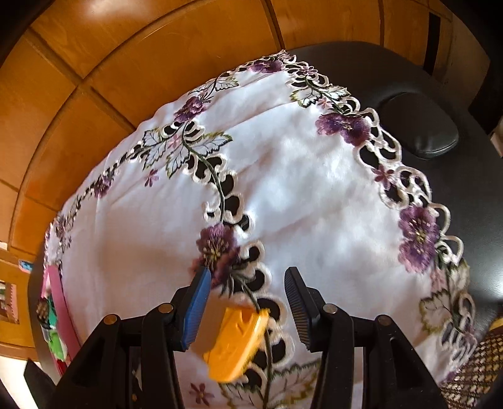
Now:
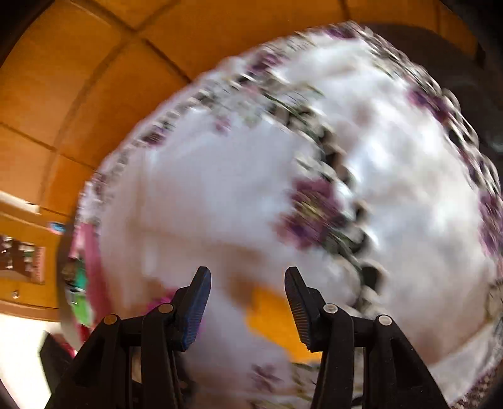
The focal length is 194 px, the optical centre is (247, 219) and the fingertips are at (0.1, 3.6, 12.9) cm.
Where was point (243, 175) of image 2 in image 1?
[164, 225]
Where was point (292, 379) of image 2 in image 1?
[222, 395]
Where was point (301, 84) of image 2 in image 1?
[217, 131]
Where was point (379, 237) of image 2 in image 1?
[275, 273]
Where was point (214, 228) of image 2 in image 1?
[145, 274]
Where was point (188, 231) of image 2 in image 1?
[127, 275]
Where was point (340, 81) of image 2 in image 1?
[252, 122]
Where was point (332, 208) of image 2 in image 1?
[231, 251]
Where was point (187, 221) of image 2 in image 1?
[126, 267]
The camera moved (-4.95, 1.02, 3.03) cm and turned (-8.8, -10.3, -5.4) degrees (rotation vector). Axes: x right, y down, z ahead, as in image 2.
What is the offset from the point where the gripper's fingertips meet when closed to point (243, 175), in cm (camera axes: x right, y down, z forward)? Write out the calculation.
Match in image 1: (164, 225)
Lens distortion: too large to triangulate
Depth ≈ 18.1 cm
Right of the camera ≈ -0.4 cm
Down from the camera ≈ -4.3 cm
Offset = (right, down, depth) - fingertips = (-0.4, -4.3, 18.1) - (0.1, 3.6, 12.9) = (-0.5, -7.9, 5.2) cm
Between the fingers? no
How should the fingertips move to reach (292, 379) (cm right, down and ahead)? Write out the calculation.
Match in image 1: (222, 395)
Lens distortion: too large to triangulate
Depth ≈ 11.0 cm
Right of the camera ≈ 3.5 cm
Down from the camera ≈ 12.4 cm
Offset = (right, down, depth) - fingertips = (3.5, 12.4, 11.0) - (0.1, 3.6, 12.9) = (3.4, 8.8, -1.9) cm
Between the fingers? no
